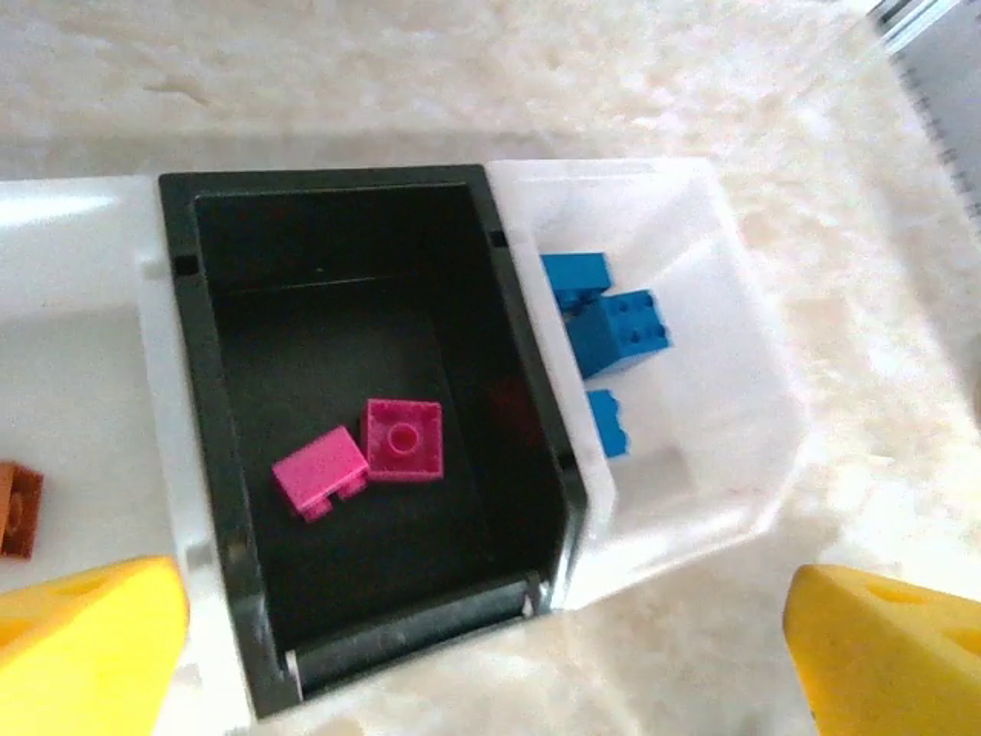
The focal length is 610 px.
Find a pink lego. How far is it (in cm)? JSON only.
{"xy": [400, 430], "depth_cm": 25.6}
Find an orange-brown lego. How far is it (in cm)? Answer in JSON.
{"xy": [22, 483], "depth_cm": 21.1}
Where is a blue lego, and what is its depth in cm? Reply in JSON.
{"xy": [618, 328], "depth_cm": 28.8}
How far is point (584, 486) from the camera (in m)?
0.215
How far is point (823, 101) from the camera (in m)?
0.482
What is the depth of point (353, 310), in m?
0.285
